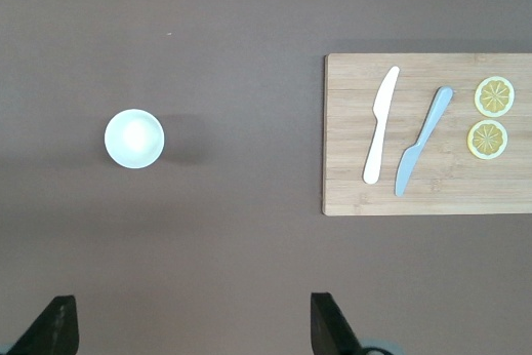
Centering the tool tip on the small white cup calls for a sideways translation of 10 cm to the left.
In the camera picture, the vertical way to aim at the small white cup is up.
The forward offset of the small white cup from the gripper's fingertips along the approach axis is 35 cm.
